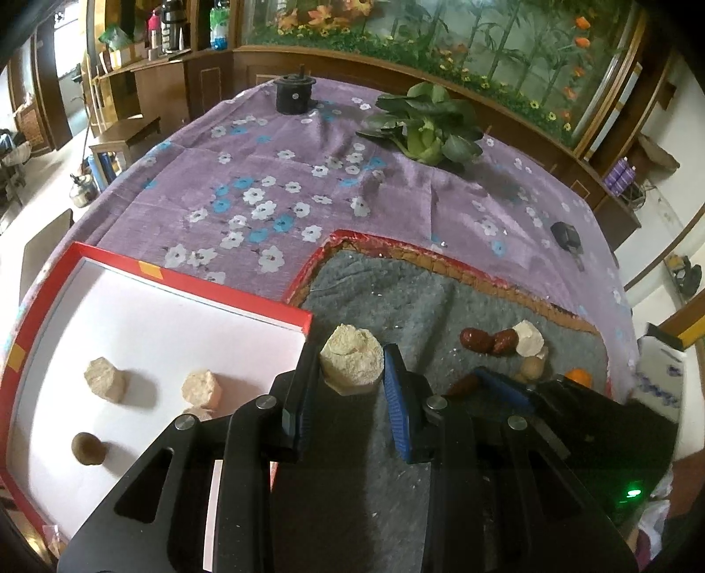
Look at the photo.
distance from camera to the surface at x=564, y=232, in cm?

33

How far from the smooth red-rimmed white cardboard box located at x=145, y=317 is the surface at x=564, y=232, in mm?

545

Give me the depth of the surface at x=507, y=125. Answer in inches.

37

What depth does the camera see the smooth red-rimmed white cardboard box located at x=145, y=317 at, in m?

0.17

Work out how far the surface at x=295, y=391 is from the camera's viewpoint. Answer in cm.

9

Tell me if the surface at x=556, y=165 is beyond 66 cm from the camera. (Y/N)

Y

